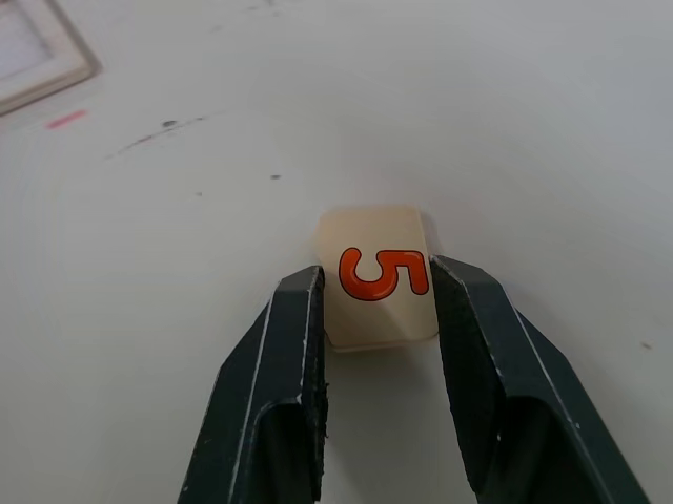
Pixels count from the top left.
**Question:** What's the camera's distance to the point at (364, 191)? Roughly is fine. Reply in plain English.
**Answer:** Looks like 5 inches.

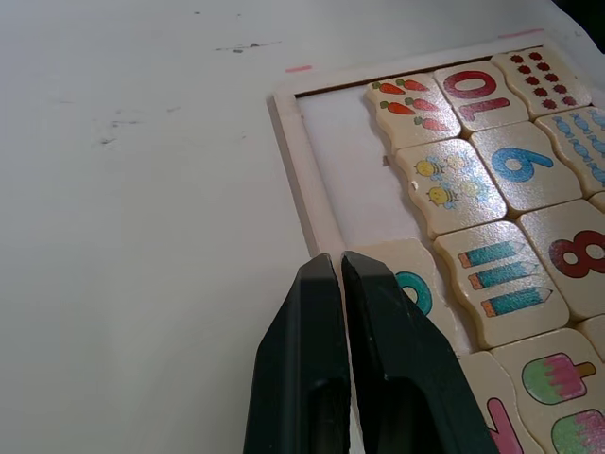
**Question:** What's the camera's distance to the point at (246, 46)? Roughly is fine. Reply in plain English.
**Answer:** Looks like 7 inches.

